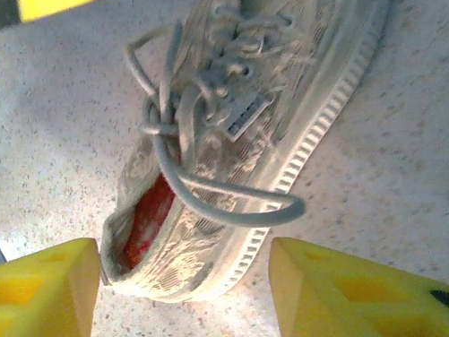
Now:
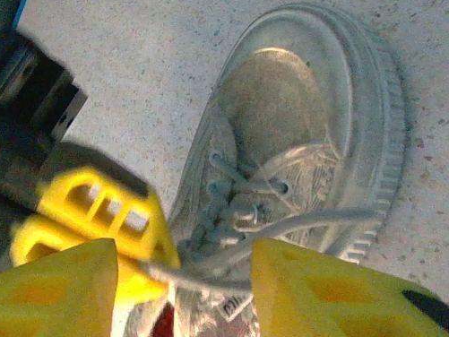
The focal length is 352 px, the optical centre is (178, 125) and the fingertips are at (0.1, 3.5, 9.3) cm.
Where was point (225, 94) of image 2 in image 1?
out of view
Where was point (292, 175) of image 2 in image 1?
[297, 7]
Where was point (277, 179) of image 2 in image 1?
[282, 13]
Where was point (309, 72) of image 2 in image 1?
out of view
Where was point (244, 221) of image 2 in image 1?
[249, 51]
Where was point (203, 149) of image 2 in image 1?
[206, 5]
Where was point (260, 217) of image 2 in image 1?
[265, 46]
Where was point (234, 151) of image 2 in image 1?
[238, 1]
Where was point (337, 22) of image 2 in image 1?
out of view
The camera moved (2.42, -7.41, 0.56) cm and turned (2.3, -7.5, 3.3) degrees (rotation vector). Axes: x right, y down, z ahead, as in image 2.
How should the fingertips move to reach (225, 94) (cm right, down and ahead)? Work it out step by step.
In image 1: out of view, so can't triangulate
Depth ~ 18.7 cm
Right of the camera = (x - centre x) * depth / focal length = (225 - 178) * 18.7 / 352 = 2.5 cm
Down from the camera = (y - centre y) * depth / focal length = (94 - 125) * 18.7 / 352 = -1.6 cm
Offset = (right, down, depth) - fingertips = (2.5, -1.6, 18.7) - (0.1, 3.5, 9.3) = (2.4, -5.1, 9.4) cm
Between the fingers? no
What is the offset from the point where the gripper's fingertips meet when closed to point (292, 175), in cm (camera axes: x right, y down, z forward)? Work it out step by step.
In image 1: (297, 7)
Lens distortion: small
Without the rotation = (297, 7) rotated by (-2.3, 7.5, -3.3) degrees = (342, 8)
Disparity in y = 8 - 175 = -167 px
Pixels from centre = 8 - 125 = -117 px
Depth = (focal length * move down - pixels from centre * move ahead) / disparity = (352 * (-7.41) - (-117) * 0.56) / (-167) = (-2608.32 - (-65.52)) / (-167) = -2542.8 / (-167) = 15.2 cm
Right of the camera = (x - centre x) * depth / focal length = (292 - 178) * 15.2 / 352 = 4.9 cm
Down from the camera = (y - centre y) * depth / focal length = (175 - 125) * 15.2 / 352 = 2.2 cm
Offset = (right, down, depth) - fingertips = (4.9, 2.2, 15.2) - (0.1, 3.5, 9.3) = (4.8, -1.3, 5.9) cm
Between the fingers? no
